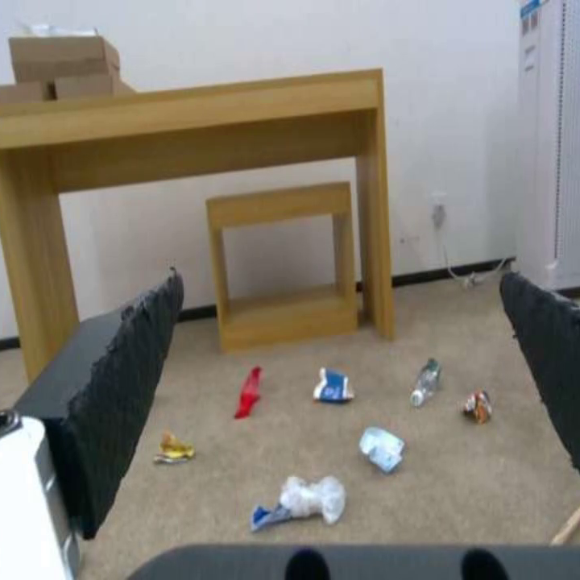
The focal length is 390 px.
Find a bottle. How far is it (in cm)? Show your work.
Location: (428, 381)
Edges: (419, 406), (436, 360)
Apparent size = √((436 − 419)² + (406 − 360)²) = 49 px
True size ≈ 13.9 cm
Depth = focal length × true size / apparent size = 390 × 13.9 / 49 = 110.6 cm
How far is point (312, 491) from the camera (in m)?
0.792
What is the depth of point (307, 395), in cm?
121.9
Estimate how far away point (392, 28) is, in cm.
195.0
